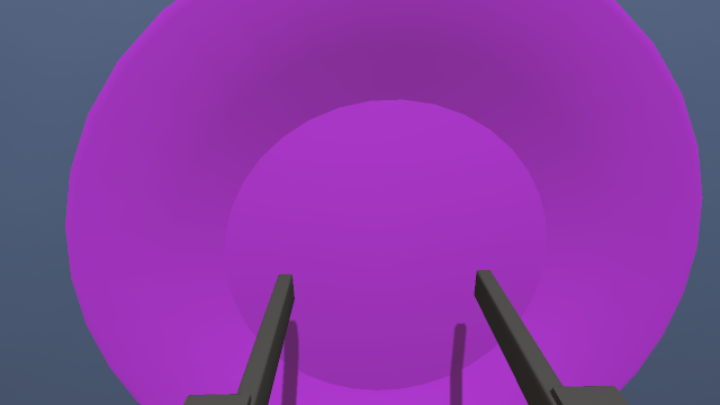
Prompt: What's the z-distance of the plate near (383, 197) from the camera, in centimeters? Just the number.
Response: 16.4

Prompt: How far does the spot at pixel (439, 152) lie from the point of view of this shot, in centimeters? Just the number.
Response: 15.8

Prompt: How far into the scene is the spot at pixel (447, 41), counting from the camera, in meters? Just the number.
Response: 0.137

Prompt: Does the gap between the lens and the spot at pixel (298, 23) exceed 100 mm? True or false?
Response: True.

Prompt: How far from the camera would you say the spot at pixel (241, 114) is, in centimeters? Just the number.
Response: 14.5

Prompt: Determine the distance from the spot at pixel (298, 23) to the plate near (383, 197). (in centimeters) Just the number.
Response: 7.5

